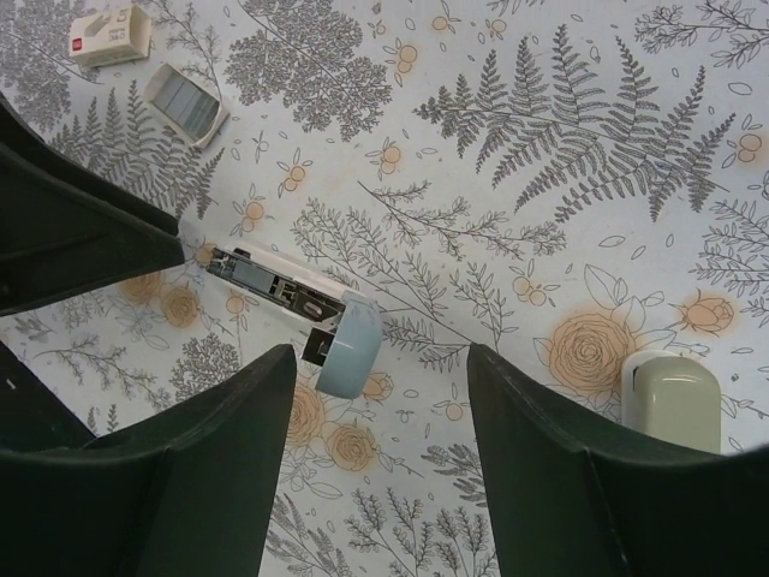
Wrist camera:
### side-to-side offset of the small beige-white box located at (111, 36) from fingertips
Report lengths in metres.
left 0.186 m

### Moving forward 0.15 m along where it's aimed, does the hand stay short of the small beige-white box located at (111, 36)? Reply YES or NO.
YES

